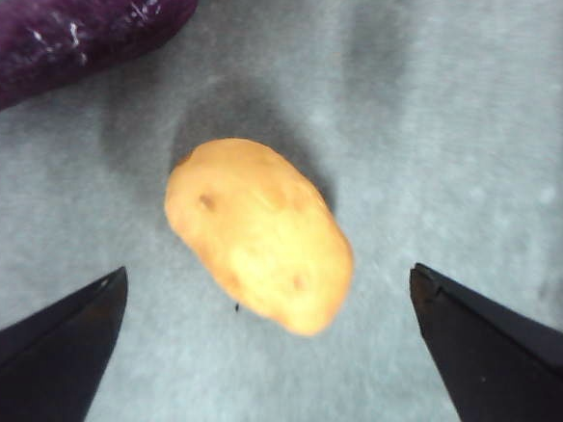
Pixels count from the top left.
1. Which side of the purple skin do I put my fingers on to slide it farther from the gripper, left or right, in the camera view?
right
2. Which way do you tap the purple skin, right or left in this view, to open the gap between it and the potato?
left
